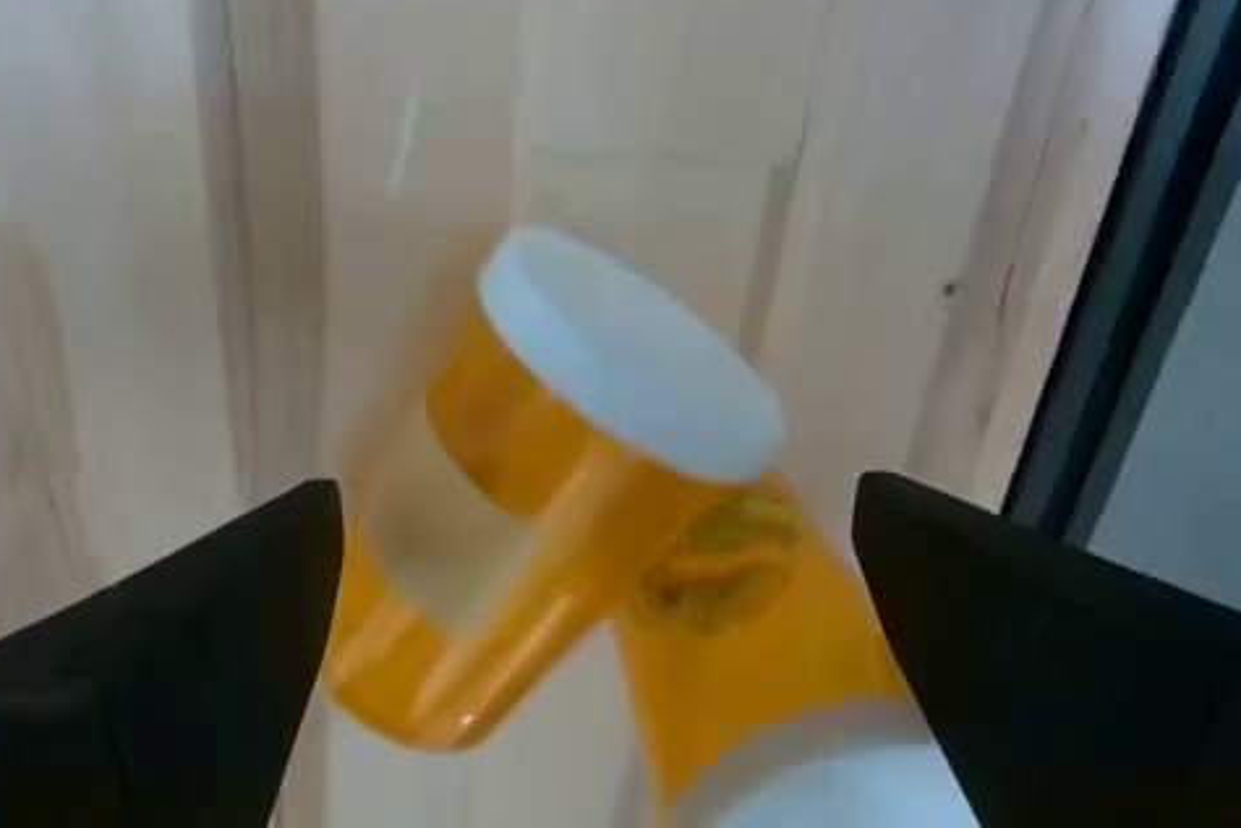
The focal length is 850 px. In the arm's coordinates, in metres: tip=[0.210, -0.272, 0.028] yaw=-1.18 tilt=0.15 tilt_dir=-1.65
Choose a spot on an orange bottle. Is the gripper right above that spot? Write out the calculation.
Orange bottle: at (487, 539)
Going straight down, the gripper lands at: (595, 513)
Error right in the picture ≈ -0.015 m
Error up in the picture ≈ 0.000 m
Picture right, in the arm's axes = (cos(yaw), sin(yaw)) = (cos(-1.18), sin(-1.18)) = (0.381, -0.925)
Picture up, in the arm's axes = (-sin(yaw), cos(yaw)) = (0.925, 0.381)
Move = error right × picture right + error up × picture up = -0.015 × (0.381, -0.925) + 0.000 × (0.925, 0.381) = (-0.006, 0.014) m
Target = tip + move = (0.210, -0.272) + (-0.006, 0.014) = (0.204, -0.258) m
Length of the move = √((-0.006)² + 0.014²) = 0.015 m
Lined up (within 0.02 m)? 0.015 < 0.02, so yes
